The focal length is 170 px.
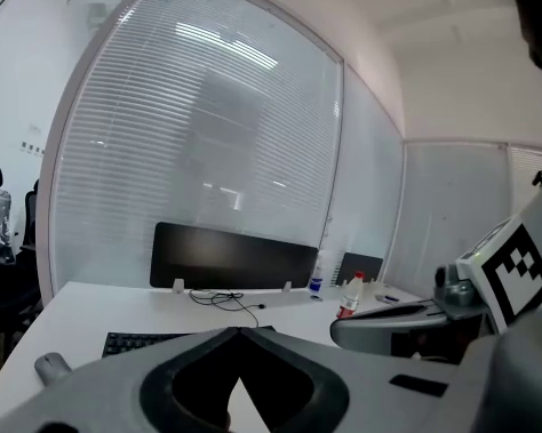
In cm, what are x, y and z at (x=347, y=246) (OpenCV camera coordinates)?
(52.9, 19.2, 116.8)

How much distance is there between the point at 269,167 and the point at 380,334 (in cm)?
73.9

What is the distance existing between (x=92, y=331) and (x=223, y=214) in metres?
0.567

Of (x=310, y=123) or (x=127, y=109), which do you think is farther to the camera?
(x=310, y=123)

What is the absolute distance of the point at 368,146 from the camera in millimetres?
1297

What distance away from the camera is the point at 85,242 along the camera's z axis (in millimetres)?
364

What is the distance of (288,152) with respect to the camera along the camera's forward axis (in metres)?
0.835

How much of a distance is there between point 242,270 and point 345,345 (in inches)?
23.17

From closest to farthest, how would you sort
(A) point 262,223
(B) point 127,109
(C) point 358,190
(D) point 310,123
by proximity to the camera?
(B) point 127,109
(A) point 262,223
(D) point 310,123
(C) point 358,190

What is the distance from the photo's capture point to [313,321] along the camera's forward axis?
1.933 ft

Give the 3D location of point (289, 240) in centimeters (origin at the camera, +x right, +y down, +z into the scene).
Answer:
(9.5, 11.8, 86.3)

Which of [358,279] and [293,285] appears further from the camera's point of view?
[293,285]

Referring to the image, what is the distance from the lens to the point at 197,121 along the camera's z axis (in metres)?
0.584

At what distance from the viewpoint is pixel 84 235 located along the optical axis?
0.363 metres

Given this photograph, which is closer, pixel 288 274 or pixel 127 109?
pixel 127 109

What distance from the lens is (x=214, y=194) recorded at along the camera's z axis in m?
0.635

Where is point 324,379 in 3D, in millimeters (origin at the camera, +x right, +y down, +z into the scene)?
(23, 58, 46)

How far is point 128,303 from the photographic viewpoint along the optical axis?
14.04 inches

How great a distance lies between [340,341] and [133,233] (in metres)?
0.627

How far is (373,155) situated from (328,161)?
627 millimetres

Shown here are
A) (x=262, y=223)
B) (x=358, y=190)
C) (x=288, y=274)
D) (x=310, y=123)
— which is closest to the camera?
(x=262, y=223)

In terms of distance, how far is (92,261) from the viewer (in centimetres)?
37.5

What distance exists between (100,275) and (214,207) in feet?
1.625
